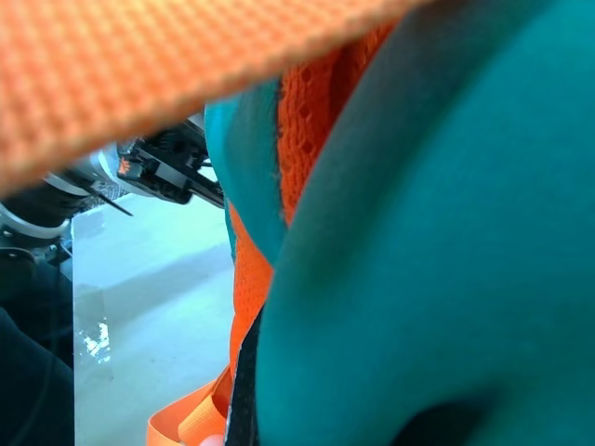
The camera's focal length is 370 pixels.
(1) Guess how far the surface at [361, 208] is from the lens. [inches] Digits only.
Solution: 2.1
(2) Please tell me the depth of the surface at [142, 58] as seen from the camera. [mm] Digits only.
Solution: 48
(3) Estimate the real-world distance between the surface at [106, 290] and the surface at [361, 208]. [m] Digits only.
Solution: 0.447
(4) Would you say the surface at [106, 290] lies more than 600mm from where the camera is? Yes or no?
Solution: No.
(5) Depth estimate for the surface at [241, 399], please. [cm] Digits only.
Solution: 6.7
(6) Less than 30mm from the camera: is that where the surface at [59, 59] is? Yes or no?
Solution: No.
